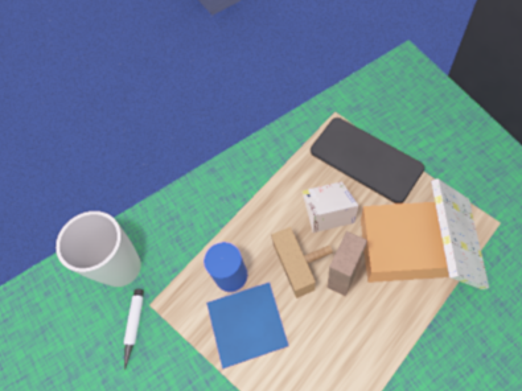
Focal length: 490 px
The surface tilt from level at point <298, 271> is 0 degrees.
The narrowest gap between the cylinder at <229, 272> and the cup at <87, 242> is 3 inches.
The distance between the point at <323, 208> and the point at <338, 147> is 5 inches.
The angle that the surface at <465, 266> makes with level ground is 50 degrees.
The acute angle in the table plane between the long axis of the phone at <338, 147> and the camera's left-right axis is 36 degrees.
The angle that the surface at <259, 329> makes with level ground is 0 degrees.
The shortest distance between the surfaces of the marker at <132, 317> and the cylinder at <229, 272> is 3 inches.
